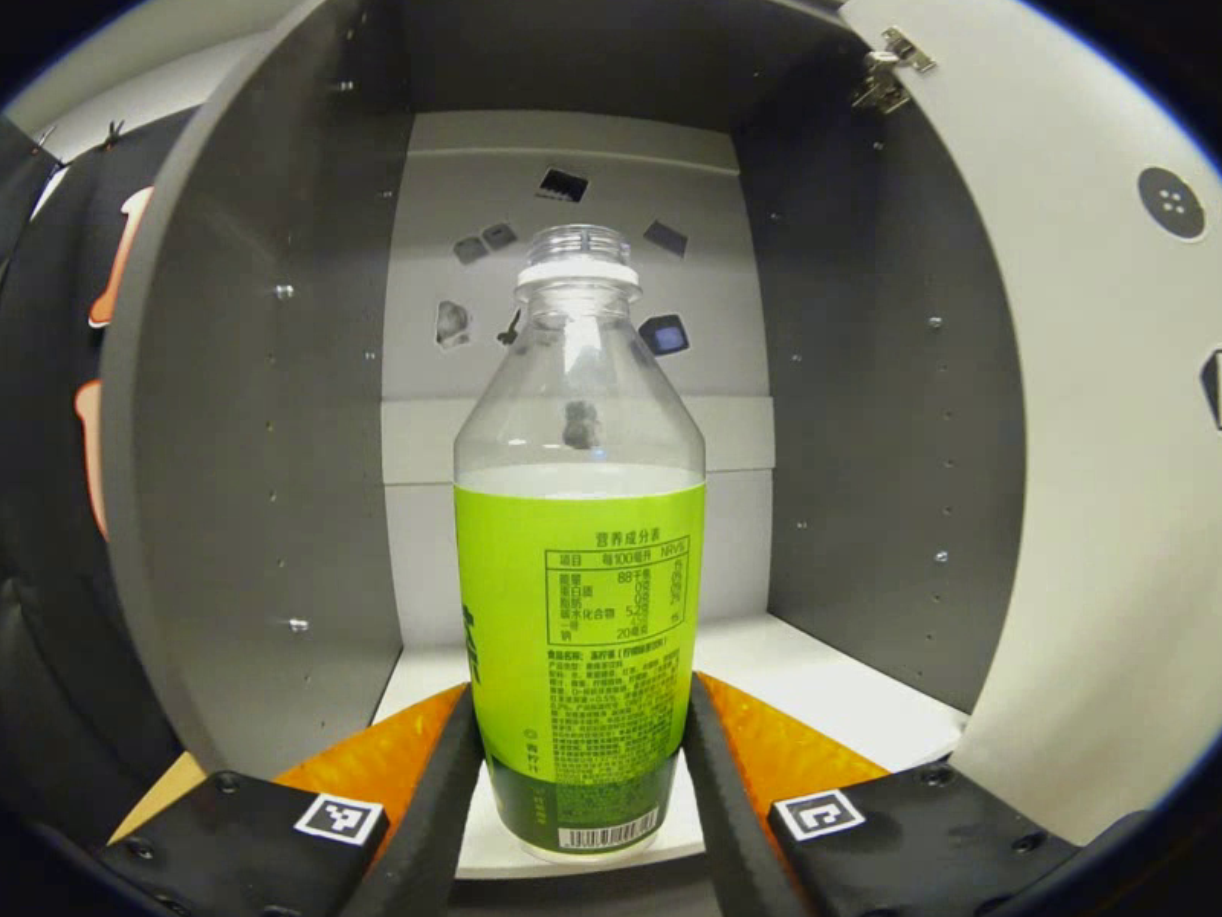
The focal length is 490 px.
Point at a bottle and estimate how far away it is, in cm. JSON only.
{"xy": [578, 447], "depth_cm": 9.7}
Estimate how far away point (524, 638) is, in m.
0.098
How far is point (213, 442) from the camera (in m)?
0.138
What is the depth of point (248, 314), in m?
0.157
